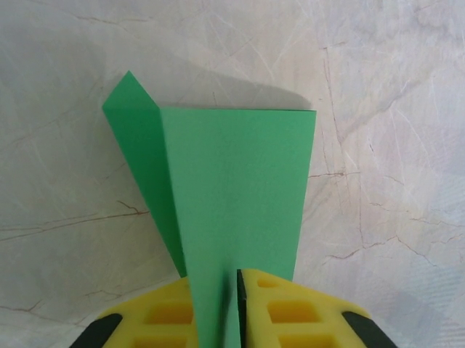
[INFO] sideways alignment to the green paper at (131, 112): 2.7 cm left.
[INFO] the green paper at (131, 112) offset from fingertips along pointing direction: 1.0 cm.
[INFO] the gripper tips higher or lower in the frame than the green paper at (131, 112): Lower.
